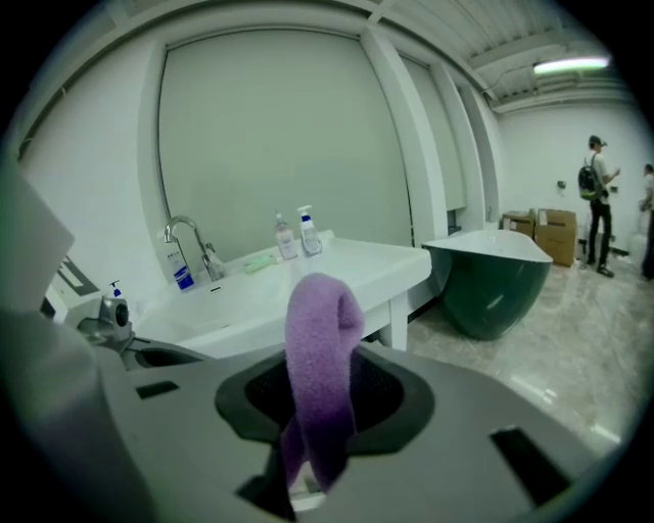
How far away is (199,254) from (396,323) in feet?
2.916

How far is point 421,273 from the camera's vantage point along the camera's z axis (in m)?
0.246

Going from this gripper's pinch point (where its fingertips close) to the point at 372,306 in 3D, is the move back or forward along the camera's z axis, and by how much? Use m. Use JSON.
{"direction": "forward", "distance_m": 0.113}

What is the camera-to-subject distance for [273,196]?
72.7cm

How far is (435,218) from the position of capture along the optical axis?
0.947m

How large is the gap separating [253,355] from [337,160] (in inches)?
38.47

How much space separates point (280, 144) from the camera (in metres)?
0.674

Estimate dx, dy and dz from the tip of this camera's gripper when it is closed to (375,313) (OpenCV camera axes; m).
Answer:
(0.096, 0.043, 0.173)

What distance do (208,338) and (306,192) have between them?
0.786m

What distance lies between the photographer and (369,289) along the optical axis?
0.211 metres

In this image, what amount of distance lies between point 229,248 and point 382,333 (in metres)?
0.768

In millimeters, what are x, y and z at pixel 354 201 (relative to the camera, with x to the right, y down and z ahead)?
(154, -371, 893)

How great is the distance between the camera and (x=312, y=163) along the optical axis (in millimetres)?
756

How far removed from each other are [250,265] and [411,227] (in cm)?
113.5

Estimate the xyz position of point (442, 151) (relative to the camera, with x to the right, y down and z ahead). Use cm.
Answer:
(108.5, -105.8, 107.5)

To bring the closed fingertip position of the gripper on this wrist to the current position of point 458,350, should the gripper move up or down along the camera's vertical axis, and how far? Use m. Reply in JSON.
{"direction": "down", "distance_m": 0.480}

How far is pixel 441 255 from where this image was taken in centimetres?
60.6

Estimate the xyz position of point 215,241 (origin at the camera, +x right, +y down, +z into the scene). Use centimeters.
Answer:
(-56.9, -10.7, 66.9)

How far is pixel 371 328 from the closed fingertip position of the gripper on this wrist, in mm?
216

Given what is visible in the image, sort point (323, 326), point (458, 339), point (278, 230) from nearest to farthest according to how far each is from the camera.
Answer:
point (323, 326), point (278, 230), point (458, 339)

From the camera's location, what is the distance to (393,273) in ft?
0.731

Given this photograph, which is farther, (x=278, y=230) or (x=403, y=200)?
(x=403, y=200)

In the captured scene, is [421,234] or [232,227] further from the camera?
[421,234]

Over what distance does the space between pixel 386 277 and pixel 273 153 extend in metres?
0.829

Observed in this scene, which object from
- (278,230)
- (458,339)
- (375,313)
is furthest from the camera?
(458,339)

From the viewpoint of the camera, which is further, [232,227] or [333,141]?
[333,141]

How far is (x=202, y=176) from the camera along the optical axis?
575mm
